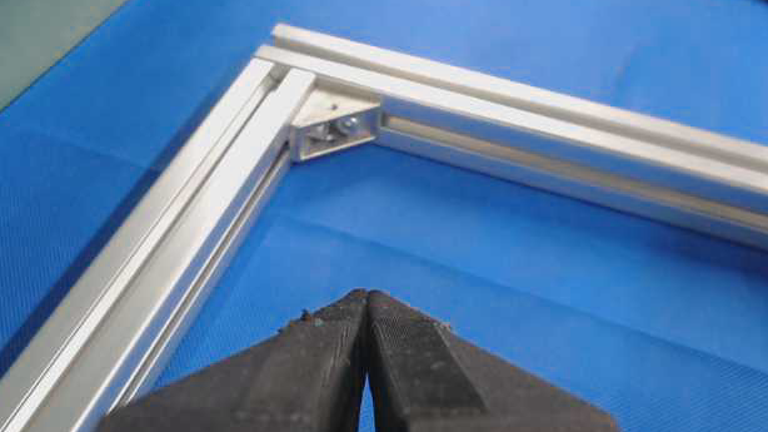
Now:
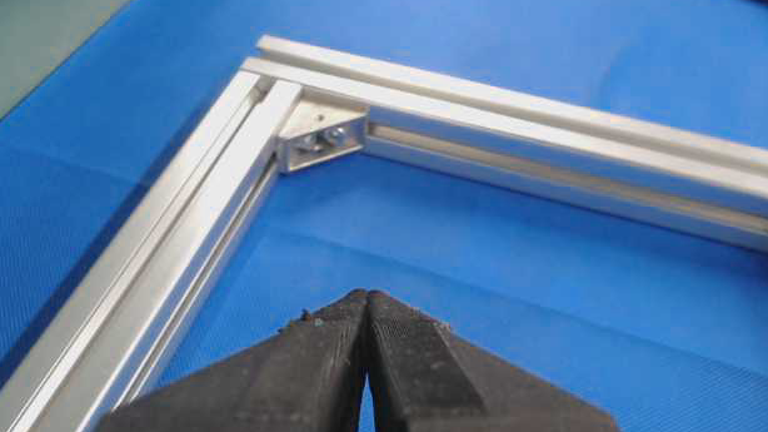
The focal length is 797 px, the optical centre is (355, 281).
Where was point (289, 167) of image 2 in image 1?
[301, 156]
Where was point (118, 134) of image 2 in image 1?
[129, 119]
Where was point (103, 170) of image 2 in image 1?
[113, 155]
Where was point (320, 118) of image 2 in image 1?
[334, 107]
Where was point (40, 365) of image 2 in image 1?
[49, 345]
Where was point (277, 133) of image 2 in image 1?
[289, 121]
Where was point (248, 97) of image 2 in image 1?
[261, 85]
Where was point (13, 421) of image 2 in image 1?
[20, 400]
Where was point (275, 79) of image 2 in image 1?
[289, 67]
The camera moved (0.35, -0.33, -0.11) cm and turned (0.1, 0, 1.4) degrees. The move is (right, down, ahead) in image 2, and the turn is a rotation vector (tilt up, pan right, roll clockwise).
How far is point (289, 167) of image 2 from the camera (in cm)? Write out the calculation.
In image 1: (301, 156)
Lens distortion: small
With the camera's turn undone = (301, 156) rotated by (-0.1, 0, -1.4) degrees = (298, 159)
Disparity in x = 298 − 289 = 9 px, too small to triangulate
Depth by eye ≈ 32.7 cm
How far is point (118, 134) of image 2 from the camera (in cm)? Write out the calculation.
In image 1: (129, 119)
Lens distortion: small
With the camera's turn undone = (129, 119) rotated by (-0.1, 0, -1.4) degrees = (125, 126)
Disparity in y = 126 − 134 = -8 px, too small to triangulate
Depth by eye ≈ 34.7 cm
